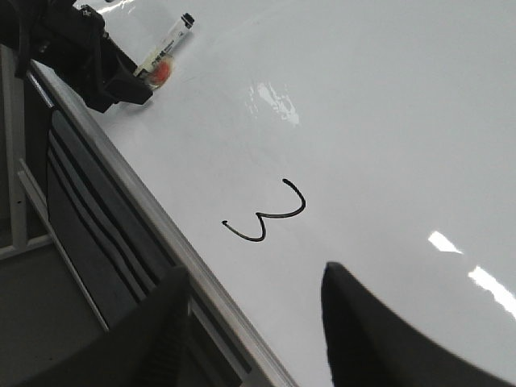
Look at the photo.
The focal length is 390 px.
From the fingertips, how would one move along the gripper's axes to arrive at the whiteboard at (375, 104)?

right: 104 mm / up: 14 mm / forward: 254 mm

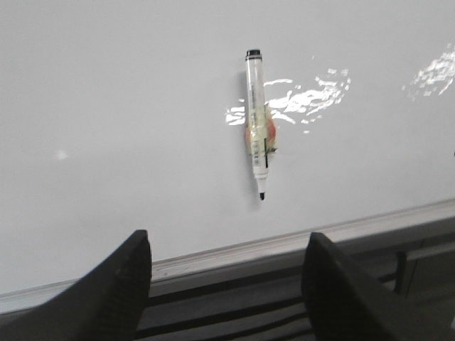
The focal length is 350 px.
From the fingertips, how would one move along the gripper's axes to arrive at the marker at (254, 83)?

right: 28 mm / up: 23 mm / forward: 222 mm

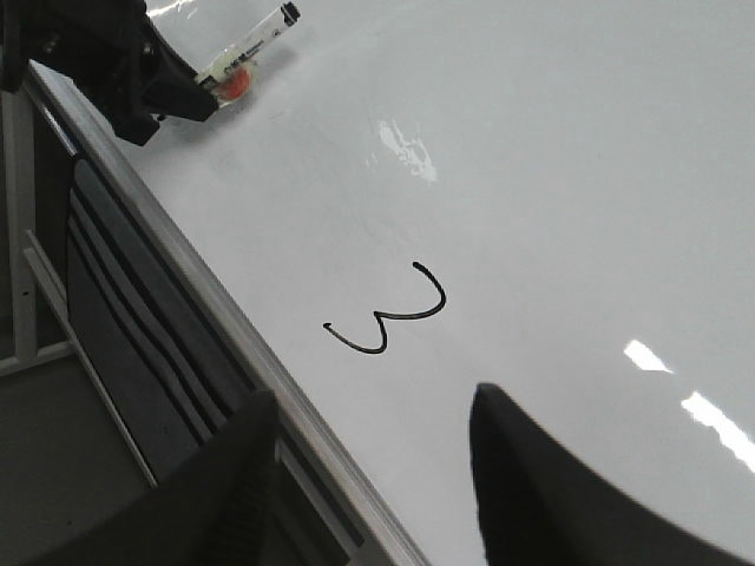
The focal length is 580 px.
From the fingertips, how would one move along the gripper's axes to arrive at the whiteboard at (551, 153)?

right: 105 mm / up: 14 mm / forward: 253 mm

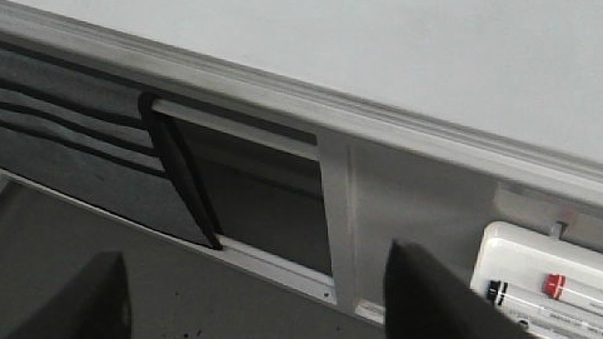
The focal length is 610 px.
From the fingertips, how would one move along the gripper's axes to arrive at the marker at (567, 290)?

right: 186 mm / down: 152 mm / forward: 208 mm

